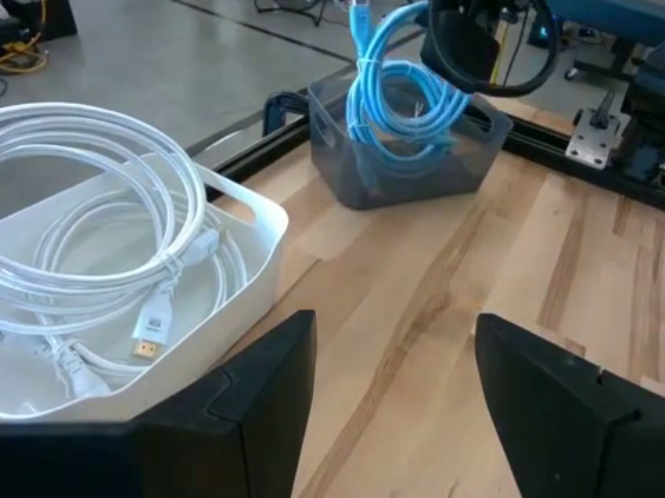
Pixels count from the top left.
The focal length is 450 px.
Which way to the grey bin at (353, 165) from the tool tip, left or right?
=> Left.
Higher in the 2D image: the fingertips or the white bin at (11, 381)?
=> The fingertips.
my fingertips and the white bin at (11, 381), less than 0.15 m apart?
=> No.
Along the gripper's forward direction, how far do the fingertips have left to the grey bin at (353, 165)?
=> Roughly 351 mm.
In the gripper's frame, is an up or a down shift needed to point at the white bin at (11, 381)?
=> Down.
